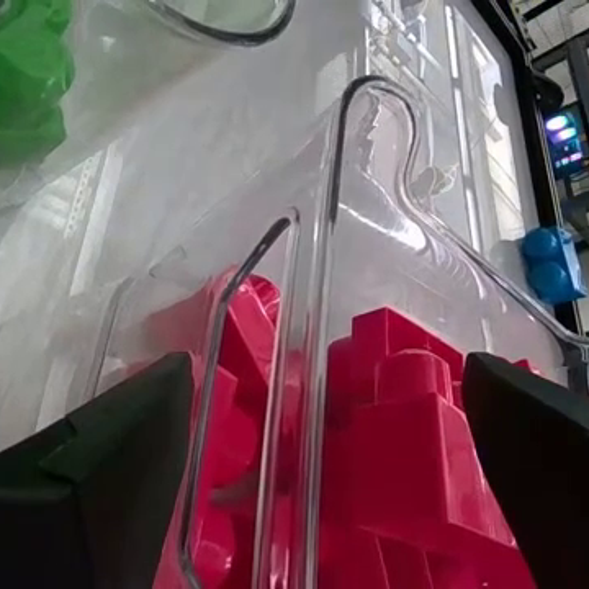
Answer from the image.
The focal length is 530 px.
approx. length of the small blue plastic toy brick seen at (550, 256)	71 mm.
camera depth of the small blue plastic toy brick seen at (550, 256)	479 mm.
